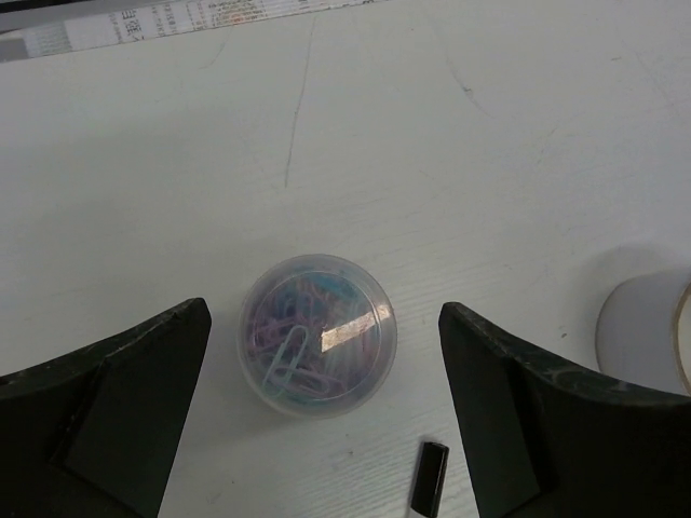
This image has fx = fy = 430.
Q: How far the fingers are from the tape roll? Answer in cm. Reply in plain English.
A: Around 15.6 centimeters, I'd say.
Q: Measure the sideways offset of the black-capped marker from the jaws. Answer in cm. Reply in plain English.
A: That's 4.6 centimeters to the right.
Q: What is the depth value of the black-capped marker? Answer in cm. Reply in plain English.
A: It's roughly 19.0 centimeters from the lens.
